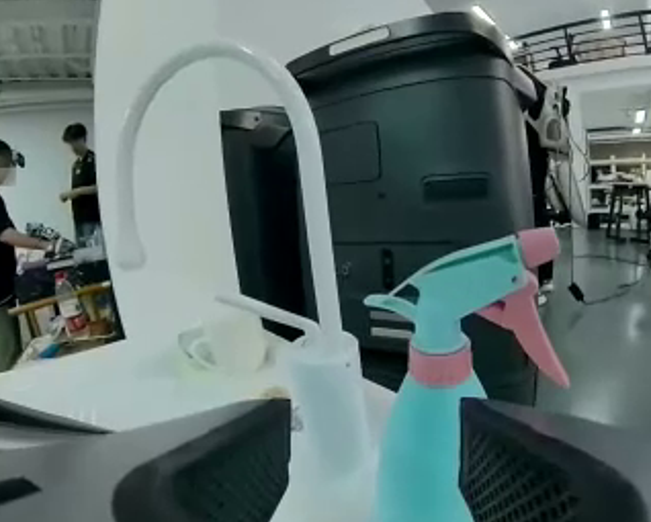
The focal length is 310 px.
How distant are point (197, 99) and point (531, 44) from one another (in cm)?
605.3

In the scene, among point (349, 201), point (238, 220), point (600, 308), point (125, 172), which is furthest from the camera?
point (600, 308)

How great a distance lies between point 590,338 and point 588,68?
16.678 feet

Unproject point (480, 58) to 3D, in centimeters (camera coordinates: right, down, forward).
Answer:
(27.8, -38.1, 46.3)

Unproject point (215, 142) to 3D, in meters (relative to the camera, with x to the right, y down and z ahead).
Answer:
(-0.225, -0.237, 0.594)

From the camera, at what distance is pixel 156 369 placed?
436 millimetres

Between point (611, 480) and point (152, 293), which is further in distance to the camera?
point (152, 293)

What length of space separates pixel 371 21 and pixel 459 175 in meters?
2.243

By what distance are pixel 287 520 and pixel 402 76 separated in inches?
26.40

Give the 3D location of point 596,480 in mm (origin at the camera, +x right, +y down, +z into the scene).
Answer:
(49, 43, 38)

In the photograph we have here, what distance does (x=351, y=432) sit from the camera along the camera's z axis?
23.0 centimetres

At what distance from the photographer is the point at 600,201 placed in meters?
3.525

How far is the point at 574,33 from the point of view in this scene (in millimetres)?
3338

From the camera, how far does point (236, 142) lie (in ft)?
3.087

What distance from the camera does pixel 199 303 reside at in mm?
596

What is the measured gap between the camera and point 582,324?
4.077ft

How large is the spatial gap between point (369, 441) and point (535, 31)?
6.444 metres

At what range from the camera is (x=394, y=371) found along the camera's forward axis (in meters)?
0.636

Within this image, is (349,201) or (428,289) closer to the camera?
(428,289)

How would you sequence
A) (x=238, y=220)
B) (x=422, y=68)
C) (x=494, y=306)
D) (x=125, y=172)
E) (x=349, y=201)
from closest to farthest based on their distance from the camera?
(x=494, y=306) < (x=125, y=172) < (x=422, y=68) < (x=349, y=201) < (x=238, y=220)

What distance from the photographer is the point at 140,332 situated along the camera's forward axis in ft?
1.726

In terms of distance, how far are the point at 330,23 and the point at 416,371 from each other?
2.303 metres
